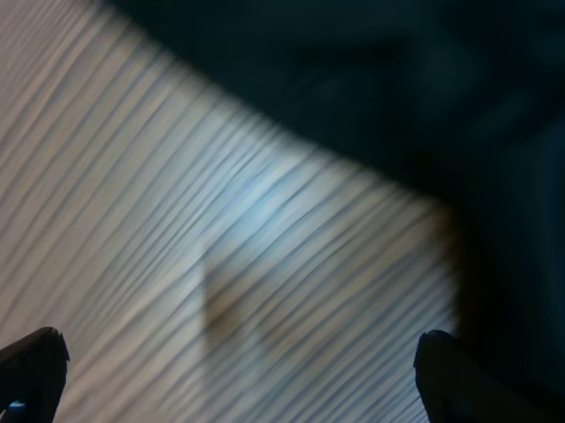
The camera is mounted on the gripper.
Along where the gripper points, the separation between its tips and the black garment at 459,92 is 0.09 metres.
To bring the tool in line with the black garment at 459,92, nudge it right.
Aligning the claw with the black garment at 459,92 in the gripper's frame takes 0.09 metres to the right and 0.05 metres up.
